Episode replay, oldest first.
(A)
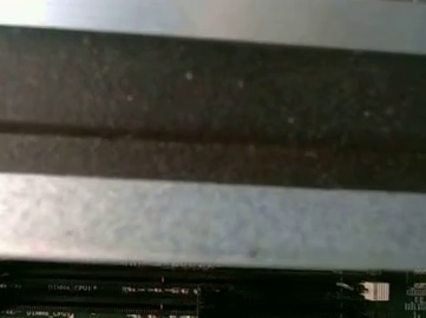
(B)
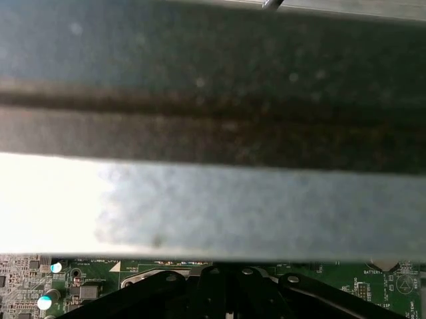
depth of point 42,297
14.8 cm
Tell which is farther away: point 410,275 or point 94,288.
point 410,275
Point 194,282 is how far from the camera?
10.6 cm
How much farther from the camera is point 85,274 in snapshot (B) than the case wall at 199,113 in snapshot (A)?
12.2 cm
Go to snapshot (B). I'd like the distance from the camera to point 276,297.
8.6 cm
